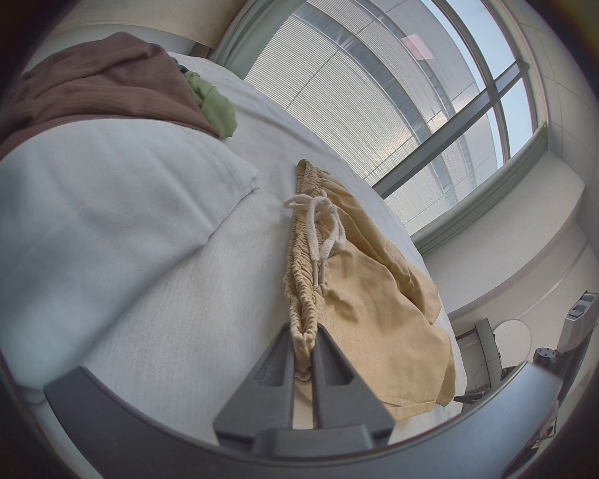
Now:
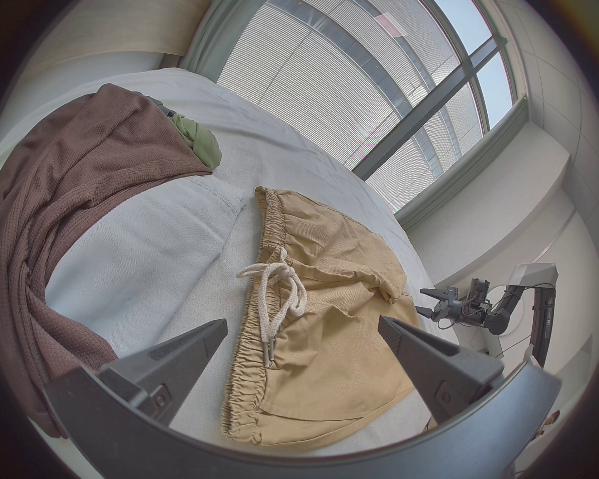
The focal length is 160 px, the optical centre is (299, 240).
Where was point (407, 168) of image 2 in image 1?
[424, 194]
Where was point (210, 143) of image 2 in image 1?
[224, 107]
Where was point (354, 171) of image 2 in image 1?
[372, 188]
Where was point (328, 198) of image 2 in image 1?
hidden
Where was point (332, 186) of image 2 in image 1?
[354, 198]
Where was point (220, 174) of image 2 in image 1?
[231, 146]
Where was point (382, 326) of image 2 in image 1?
on the gripper
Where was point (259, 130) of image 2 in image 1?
[282, 125]
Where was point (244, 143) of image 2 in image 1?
[265, 130]
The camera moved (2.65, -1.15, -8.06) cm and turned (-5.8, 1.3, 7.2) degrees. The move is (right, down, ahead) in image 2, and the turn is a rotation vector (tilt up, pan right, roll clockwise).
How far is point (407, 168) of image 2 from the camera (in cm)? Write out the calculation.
Match in image 1: (424, 194)
Lens distortion: too large to triangulate
Depth by eye ~ 131.4 cm
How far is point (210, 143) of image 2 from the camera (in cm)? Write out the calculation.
Match in image 1: (224, 107)
Lens distortion: too large to triangulate
Depth by eye ~ 21.2 cm
